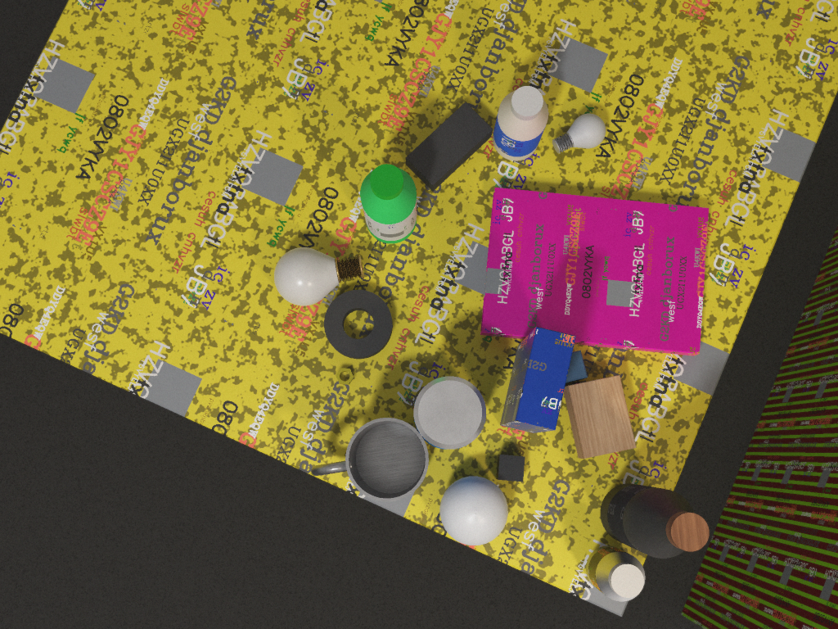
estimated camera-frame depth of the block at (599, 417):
1003 millimetres
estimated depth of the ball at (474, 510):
965 millimetres
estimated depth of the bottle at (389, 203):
937 millimetres
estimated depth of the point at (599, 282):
1038 millimetres
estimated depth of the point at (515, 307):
1035 millimetres
